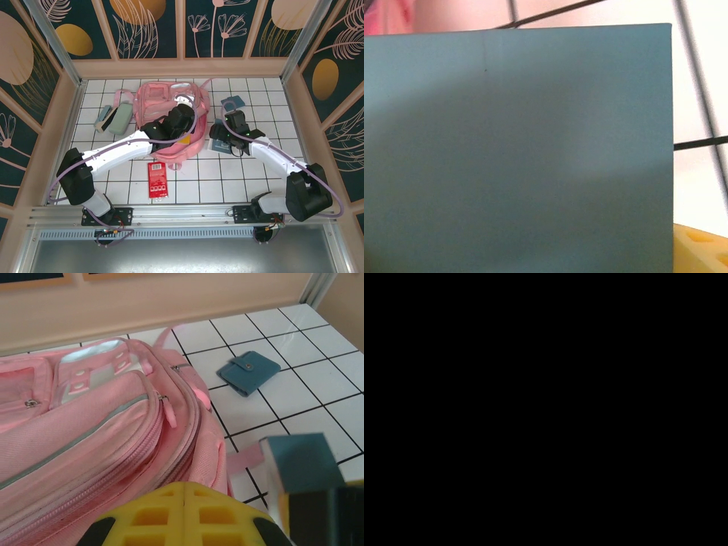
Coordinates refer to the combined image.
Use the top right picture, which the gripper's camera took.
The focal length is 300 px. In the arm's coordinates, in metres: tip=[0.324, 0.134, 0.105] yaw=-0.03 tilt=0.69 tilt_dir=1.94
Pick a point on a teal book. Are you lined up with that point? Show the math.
Teal book: at (505, 160)
Going straight down, the gripper lands at: (511, 242)
Offset right in the image ≈ 0.006 m, ignoring height (the point only appears left of the landing spot because of the viewpoint)
Offset up in the image ≈ 0.024 m
Image right, in the arm's axes = (cos(yaw), sin(yaw)) = (cos(-0.03), sin(-0.03)) = (1.000, -0.030)
Image up, in the arm's axes = (-sin(yaw), cos(yaw)) = (0.030, 1.000)
Move = offset right · image right + offset up · image up = 0.006 · (1.000, -0.030) + 0.024 · (0.030, 1.000) = (0.007, 0.024) m
Target = tip + move = (0.324, 0.134) + (0.007, 0.024) = (0.331, 0.158) m
Distance to move = √(0.007² + 0.024²) = 0.025 m
Lined up (within 0.02 m)? 0.025 ≥ 0.02, so no
